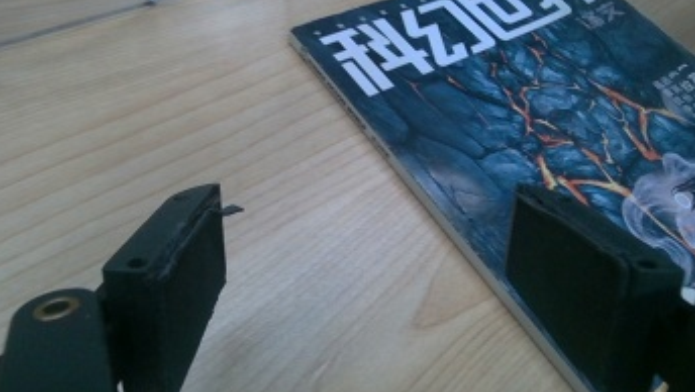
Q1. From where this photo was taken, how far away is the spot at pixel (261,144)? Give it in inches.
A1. 7 inches.

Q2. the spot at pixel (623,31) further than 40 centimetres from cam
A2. No.

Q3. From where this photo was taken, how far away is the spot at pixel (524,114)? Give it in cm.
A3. 20 centimetres.

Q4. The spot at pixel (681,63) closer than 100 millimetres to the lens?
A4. No.

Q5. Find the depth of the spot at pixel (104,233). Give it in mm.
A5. 145 millimetres.

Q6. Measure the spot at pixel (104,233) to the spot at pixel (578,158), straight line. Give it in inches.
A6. 7 inches.

